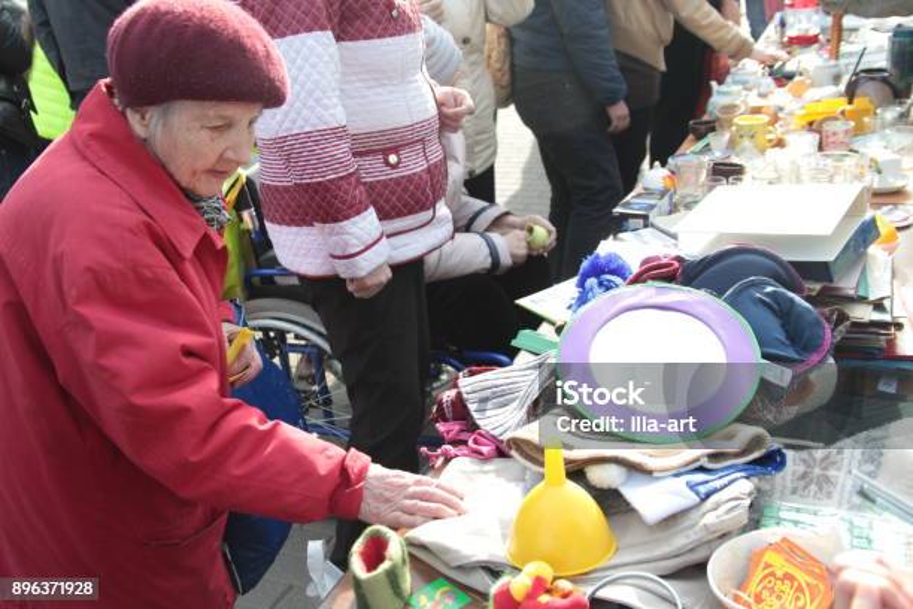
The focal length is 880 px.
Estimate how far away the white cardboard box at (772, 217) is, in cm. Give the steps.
Endpoints: (682, 218), (864, 212)
Actual size ≈ 37.2 cm
Apparent size = √((864 − 682)² + (218 − 212)²) = 182 px
Depth = focal length × actual size ÷ apparent size = 880 × 37.2 ÷ 182 = 179.9 cm
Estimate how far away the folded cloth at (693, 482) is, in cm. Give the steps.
Endpoints: (619, 491), (787, 463)
Actual size ≈ 23.2 cm
Apparent size = √((787 − 619)² + (491 − 463)²) = 170 px
Depth = focal length × actual size ÷ apparent size = 880 × 23.2 ÷ 170 = 120.1 cm
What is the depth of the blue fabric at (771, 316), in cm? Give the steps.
Endpoints: (752, 276), (809, 360)
Actual size ≈ 16.8 cm
Apparent size = √((809 − 752)² + (360 − 276)²) = 102 px
Depth = focal length × actual size ÷ apparent size = 880 × 16.8 ÷ 102 = 144.9 cm
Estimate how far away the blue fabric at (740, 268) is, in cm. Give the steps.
Endpoints: (678, 278), (801, 278)
Actual size ≈ 22.4 cm
Apparent size = 801 − 678 = 123 px
Depth = focal length × actual size ÷ apparent size = 880 × 22.4 ÷ 123 = 160.3 cm
